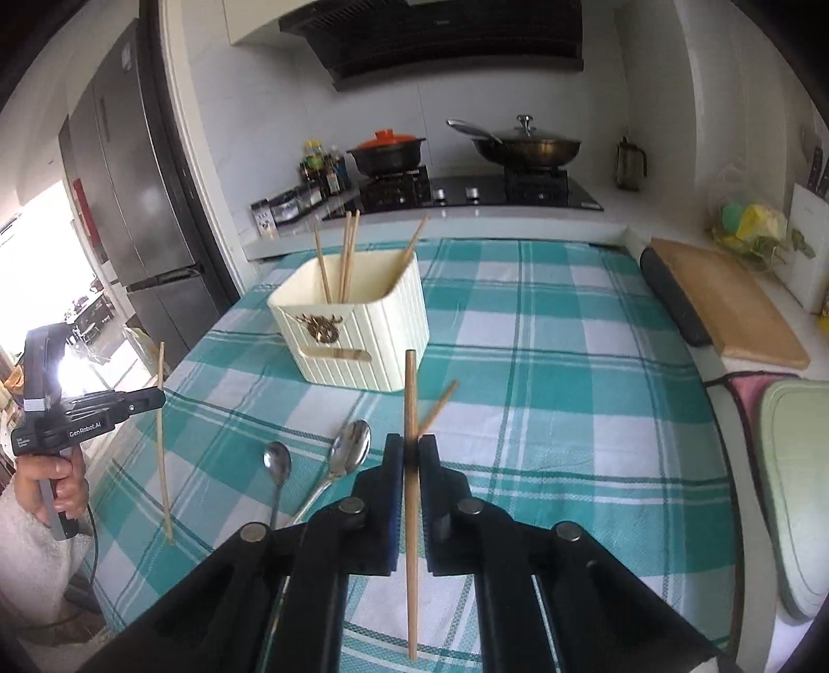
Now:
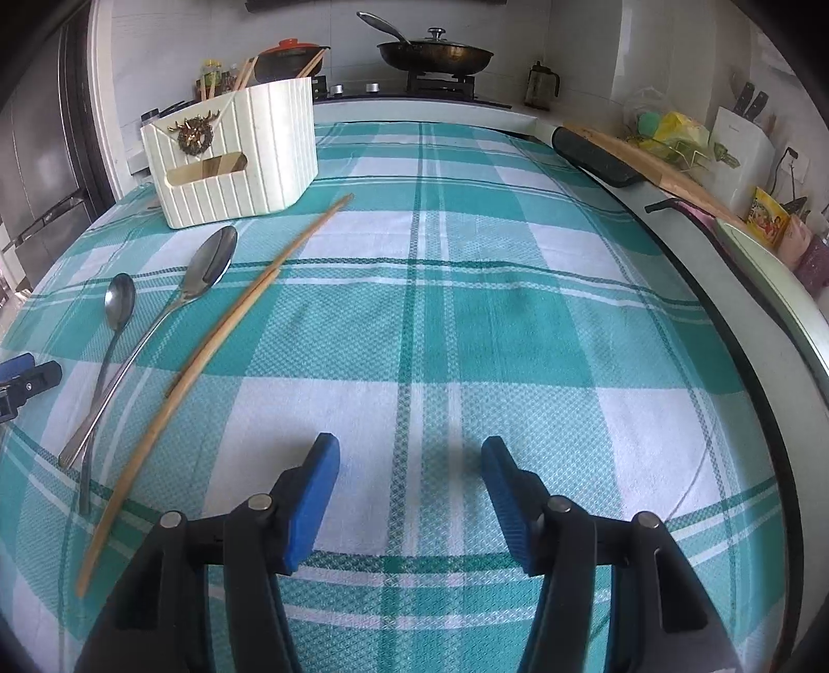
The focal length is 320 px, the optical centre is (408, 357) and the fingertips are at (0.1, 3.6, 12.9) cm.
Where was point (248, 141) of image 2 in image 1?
[370, 345]
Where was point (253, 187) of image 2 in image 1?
[377, 373]
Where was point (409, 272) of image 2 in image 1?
[491, 482]
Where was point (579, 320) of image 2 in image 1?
[597, 526]
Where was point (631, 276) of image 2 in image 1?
[667, 464]
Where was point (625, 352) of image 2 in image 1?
[623, 550]
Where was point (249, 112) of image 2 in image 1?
[369, 324]
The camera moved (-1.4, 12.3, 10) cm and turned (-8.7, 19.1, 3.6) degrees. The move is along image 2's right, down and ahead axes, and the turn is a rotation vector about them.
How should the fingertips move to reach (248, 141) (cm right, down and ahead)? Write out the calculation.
Same point in image 1: (370, 345)
Lens distortion: too large to triangulate
Depth by eye ≈ 19.3 cm
Right of the camera ≈ -13.2 cm
Down from the camera ≈ -17.8 cm
From the fingertips = (right, down, depth) - fingertips = (-13.2, -17.8, 19.3) - (0.1, 3.6, 12.9) = (-13.3, -21.4, 6.4) cm
Would closing now pinch that exact spot? no
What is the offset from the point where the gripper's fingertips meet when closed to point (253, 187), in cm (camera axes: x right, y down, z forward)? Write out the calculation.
Same point in image 1: (377, 373)
Lens distortion: too large to triangulate
Depth by eye ≈ 22.8 cm
Right of the camera ≈ -13.7 cm
Down from the camera ≈ -15.0 cm
From the fingertips = (right, down, depth) - fingertips = (-13.7, -15.0, 22.8) - (0.1, 3.6, 12.9) = (-13.8, -18.6, 9.9) cm
Would closing now pinch that exact spot? no
